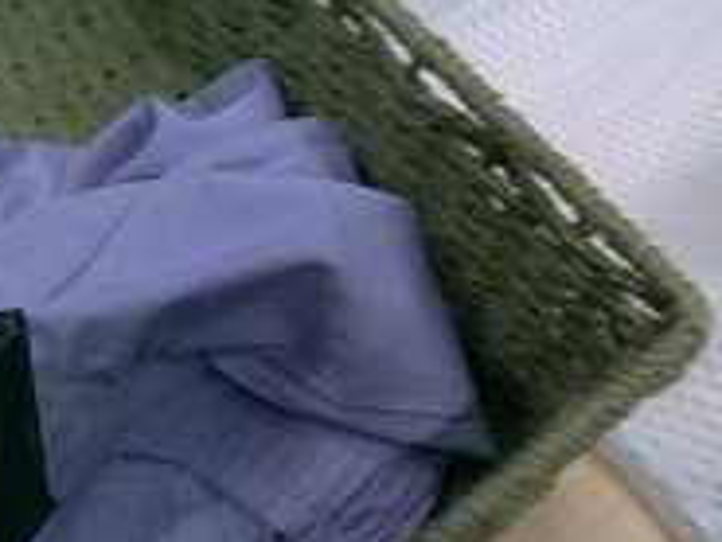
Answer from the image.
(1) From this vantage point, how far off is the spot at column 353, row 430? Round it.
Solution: ~0.21m
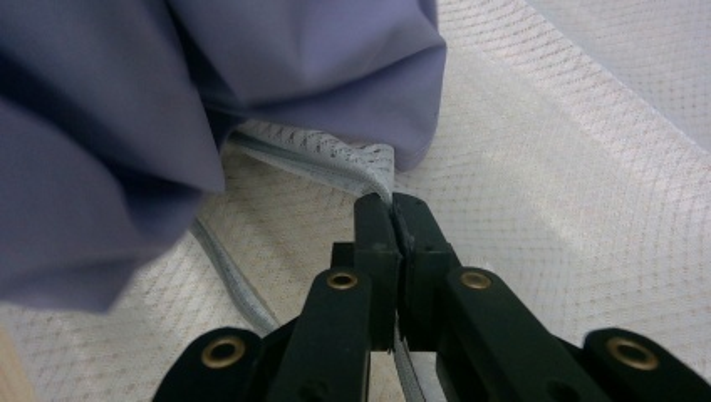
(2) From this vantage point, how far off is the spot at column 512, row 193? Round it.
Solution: ~0.18m
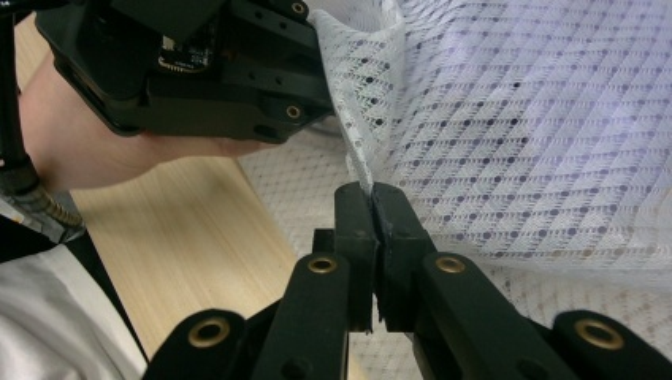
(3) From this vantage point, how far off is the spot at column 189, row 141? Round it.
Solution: ~0.14m
